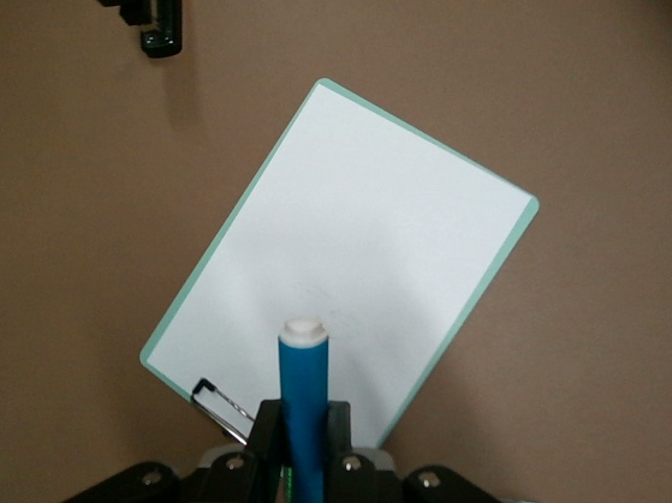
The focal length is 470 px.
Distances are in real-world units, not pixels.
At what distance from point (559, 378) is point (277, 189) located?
0.924 ft

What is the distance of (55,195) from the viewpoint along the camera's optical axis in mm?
464

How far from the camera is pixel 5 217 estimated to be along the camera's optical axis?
18.59 inches

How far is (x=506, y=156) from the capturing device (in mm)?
385

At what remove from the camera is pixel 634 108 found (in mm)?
372

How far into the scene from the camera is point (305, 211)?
411 mm

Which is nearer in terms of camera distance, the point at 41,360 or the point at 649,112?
the point at 649,112

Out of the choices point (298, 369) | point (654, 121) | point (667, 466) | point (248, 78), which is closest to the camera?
point (298, 369)

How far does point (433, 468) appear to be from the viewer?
11.2 cm

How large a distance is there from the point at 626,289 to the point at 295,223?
10.73 inches

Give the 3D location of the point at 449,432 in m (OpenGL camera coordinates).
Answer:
(0.090, -0.145, -0.367)

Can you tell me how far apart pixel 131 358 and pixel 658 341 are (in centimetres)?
44.2

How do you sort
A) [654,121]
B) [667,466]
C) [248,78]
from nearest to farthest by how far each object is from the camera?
[667,466] → [654,121] → [248,78]

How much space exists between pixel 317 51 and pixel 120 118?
20.5cm

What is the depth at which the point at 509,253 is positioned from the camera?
1.229 feet

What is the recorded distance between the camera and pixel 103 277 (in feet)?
1.452

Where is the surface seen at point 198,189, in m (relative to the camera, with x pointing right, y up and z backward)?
(-0.128, 0.058, -0.435)

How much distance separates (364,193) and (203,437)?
0.256 metres

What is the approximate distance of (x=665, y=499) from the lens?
333mm

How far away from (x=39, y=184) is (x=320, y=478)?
45.7 centimetres

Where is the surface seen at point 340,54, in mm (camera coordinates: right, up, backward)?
(4, 178, -424)

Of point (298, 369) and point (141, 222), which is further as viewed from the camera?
point (141, 222)
